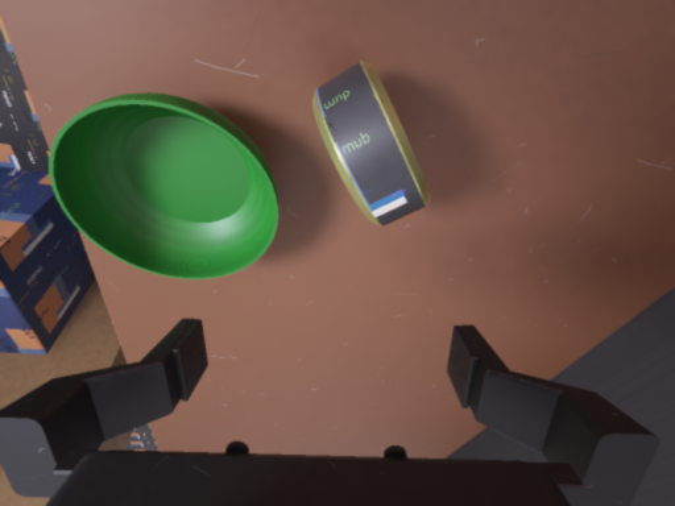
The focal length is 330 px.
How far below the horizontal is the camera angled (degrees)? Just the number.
47
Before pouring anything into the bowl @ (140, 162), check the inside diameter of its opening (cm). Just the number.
12.3
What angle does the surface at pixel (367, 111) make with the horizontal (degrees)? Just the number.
49
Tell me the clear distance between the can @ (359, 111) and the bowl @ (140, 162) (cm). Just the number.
4.2
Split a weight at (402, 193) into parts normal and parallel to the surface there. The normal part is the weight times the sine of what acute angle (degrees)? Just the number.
80
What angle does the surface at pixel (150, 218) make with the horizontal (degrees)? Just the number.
41
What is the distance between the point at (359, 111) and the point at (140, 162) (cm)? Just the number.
16.1
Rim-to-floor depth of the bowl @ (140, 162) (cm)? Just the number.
4.0
